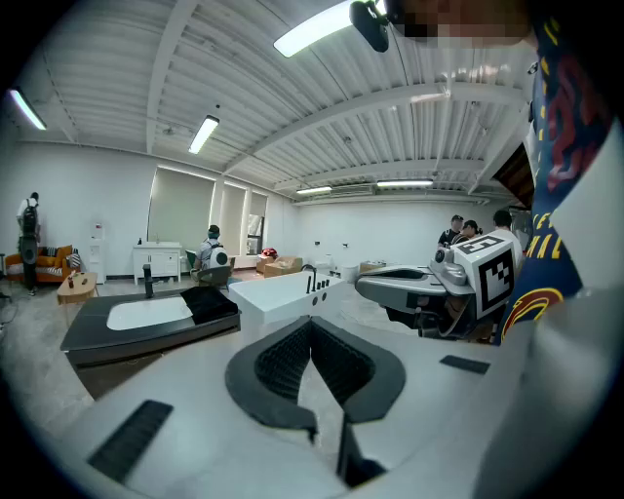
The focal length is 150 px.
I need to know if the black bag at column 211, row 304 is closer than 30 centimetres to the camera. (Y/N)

N

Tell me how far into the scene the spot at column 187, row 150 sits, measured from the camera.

Roughly 238.5 centimetres

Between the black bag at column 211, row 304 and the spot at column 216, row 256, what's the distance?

Roughly 153.8 centimetres

